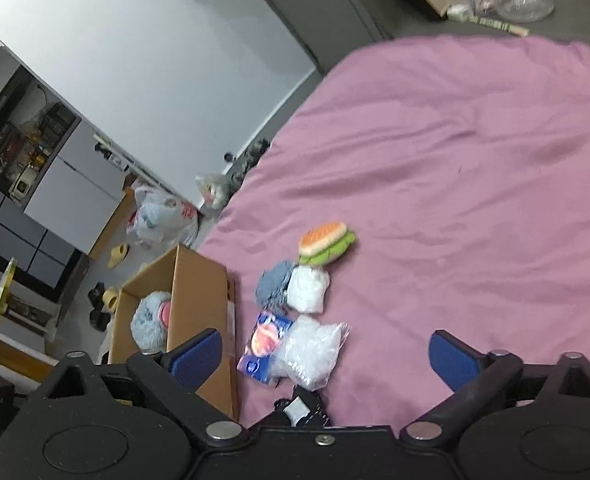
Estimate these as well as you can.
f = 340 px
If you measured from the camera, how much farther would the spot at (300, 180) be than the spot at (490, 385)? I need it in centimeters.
Approx. 37.3 centimetres.
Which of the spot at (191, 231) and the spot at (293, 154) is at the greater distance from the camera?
The spot at (191, 231).
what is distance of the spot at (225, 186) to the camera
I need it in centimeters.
Approx. 130.9 centimetres.
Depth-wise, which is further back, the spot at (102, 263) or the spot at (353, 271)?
The spot at (102, 263).
